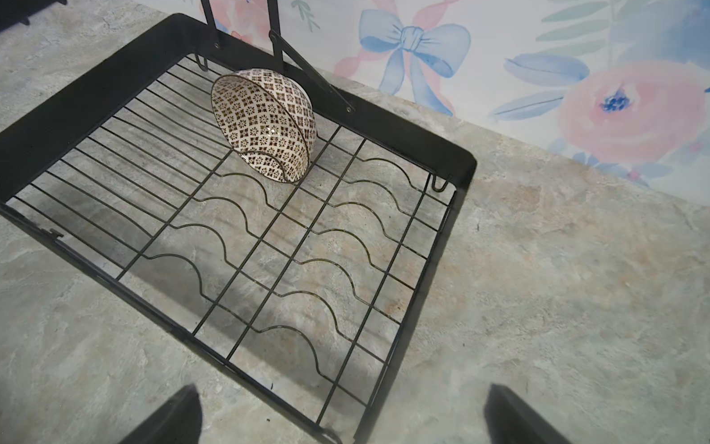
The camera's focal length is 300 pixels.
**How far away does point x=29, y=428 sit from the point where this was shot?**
Roughly 23.0 cm

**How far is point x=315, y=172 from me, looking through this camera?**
Roughly 35.3 cm

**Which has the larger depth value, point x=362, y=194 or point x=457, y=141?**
Point x=457, y=141

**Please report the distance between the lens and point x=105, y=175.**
Roughly 33.7 cm

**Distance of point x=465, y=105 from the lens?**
Roughly 43.6 cm

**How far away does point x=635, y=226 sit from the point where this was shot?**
Roughly 39.5 cm

